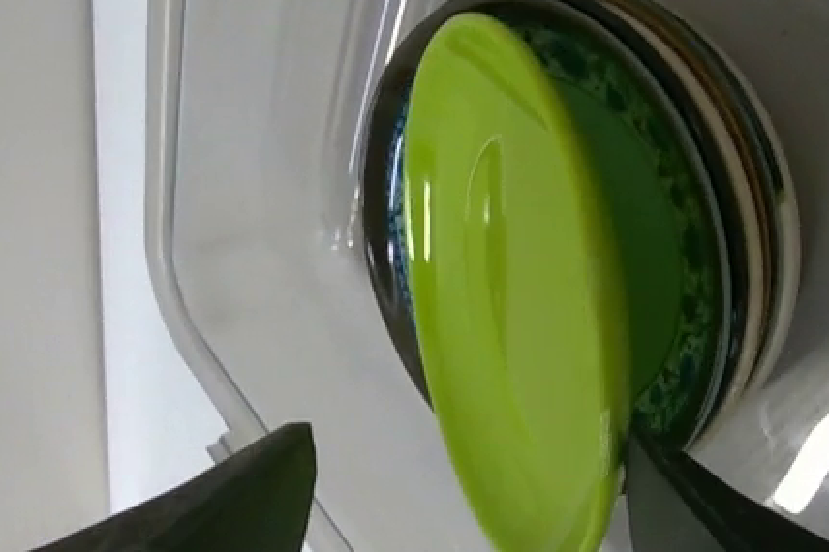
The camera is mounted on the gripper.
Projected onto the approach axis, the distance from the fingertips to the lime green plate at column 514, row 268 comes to 4.6 centimetres.
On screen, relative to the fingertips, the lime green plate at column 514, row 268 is higher.
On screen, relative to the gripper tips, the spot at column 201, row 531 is lower.
